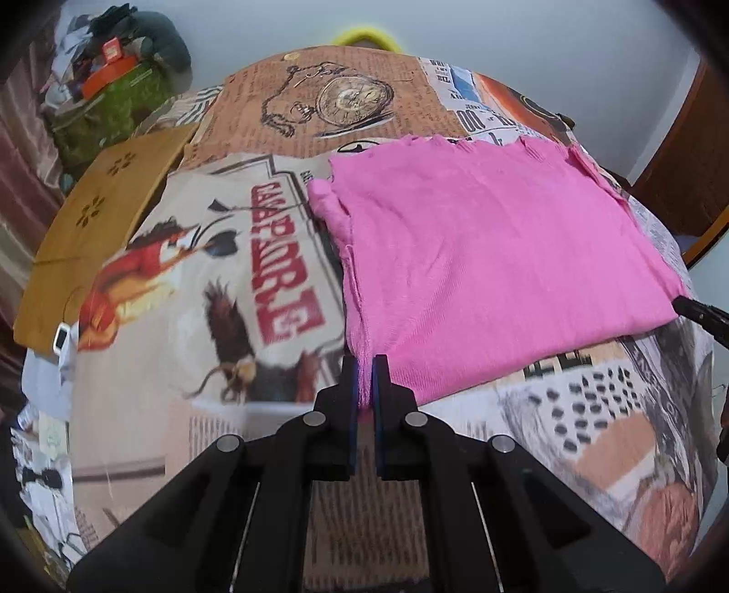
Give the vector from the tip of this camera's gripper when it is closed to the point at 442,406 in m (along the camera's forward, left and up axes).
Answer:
(0.000, -0.040, -0.022)

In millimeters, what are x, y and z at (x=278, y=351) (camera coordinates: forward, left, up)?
(149, 48, -32)

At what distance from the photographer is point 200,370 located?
0.492 feet

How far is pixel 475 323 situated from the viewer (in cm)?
13.5

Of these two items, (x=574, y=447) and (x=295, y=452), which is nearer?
(x=295, y=452)

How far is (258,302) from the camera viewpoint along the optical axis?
0.538 ft

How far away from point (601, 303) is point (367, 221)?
0.174 metres

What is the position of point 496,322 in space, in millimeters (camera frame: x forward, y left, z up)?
(136, -69, -15)

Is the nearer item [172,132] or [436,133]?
[436,133]

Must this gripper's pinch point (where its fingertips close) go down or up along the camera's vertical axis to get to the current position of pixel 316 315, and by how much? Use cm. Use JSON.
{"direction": "up", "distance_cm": 2.3}

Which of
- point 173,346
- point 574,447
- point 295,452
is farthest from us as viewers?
point 173,346

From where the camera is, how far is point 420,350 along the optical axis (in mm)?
130

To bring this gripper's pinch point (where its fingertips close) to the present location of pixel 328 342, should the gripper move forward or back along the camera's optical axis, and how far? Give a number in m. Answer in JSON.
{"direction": "forward", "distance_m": 0.021}

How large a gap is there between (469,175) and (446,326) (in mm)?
143

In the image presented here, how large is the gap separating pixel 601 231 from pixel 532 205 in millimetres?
82

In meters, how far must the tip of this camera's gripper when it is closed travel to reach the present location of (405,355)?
0.020

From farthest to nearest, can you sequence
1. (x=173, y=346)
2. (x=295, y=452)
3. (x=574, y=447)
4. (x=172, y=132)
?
(x=172, y=132), (x=173, y=346), (x=574, y=447), (x=295, y=452)

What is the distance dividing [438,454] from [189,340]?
0.164m

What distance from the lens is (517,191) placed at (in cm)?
19.2

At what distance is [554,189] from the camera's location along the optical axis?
0.201m

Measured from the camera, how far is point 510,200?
0.607ft

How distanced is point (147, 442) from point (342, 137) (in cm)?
41.4

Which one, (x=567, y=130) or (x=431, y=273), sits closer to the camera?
(x=431, y=273)

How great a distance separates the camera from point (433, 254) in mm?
156

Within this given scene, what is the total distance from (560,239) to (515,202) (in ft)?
0.149

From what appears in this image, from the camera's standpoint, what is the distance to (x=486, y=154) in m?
0.236

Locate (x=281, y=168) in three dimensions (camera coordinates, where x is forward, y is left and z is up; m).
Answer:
(0.330, 0.109, 0.165)
